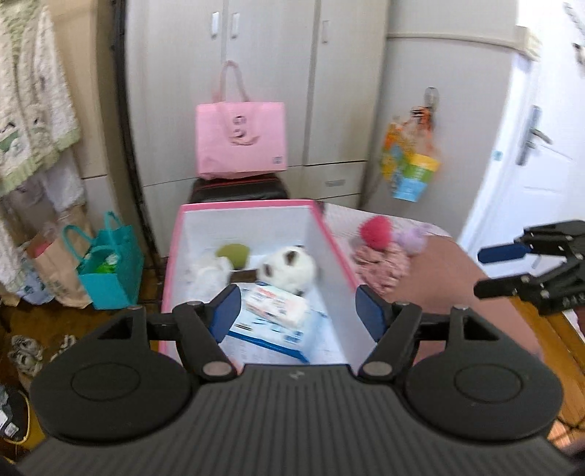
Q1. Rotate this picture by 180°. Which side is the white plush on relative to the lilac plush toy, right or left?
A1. right

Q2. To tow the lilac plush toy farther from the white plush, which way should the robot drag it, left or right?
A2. right

